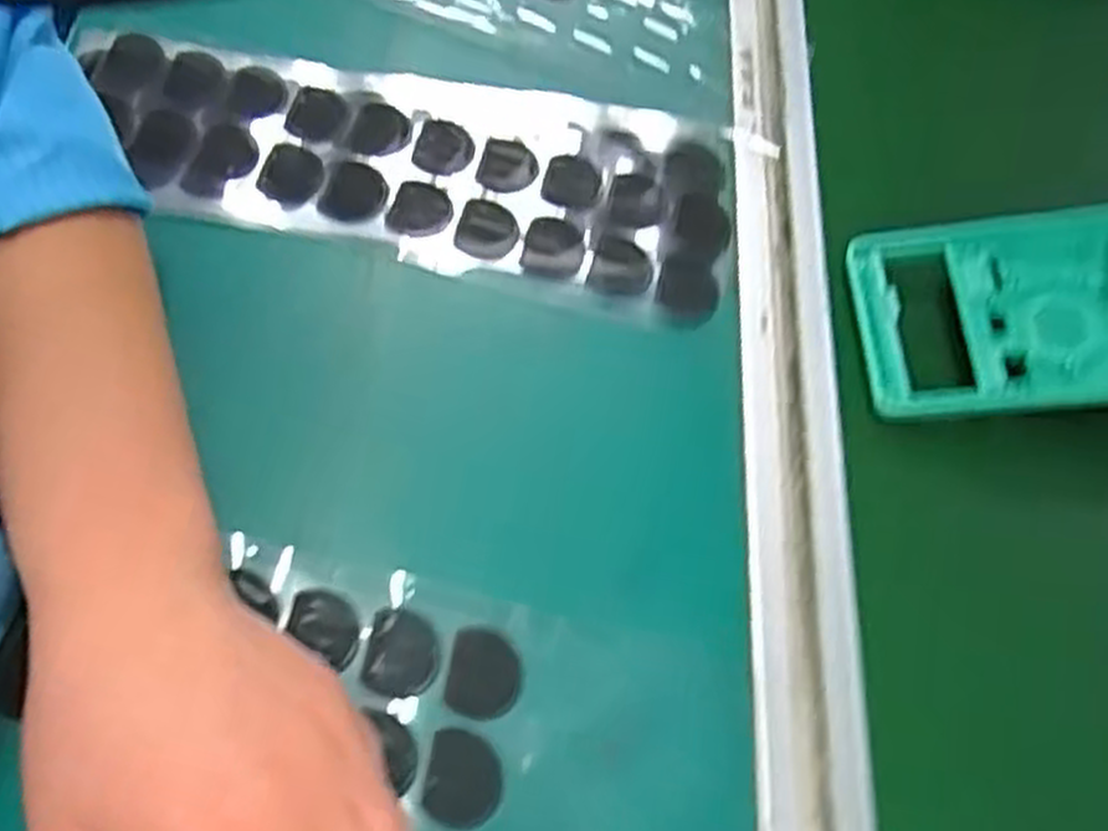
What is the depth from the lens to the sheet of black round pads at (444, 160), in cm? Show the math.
Opposite edges: (96, 95), (732, 228)
Real size across the line of sight ≈ 27.8 cm
Size in pixels = √((732 - 96)² + (228 - 95)²) = 650 px
Focal length ≈ 990 px
Distance = focal length · real size / size in pixels = 990 · 27.8 / 650 = 42.3 cm
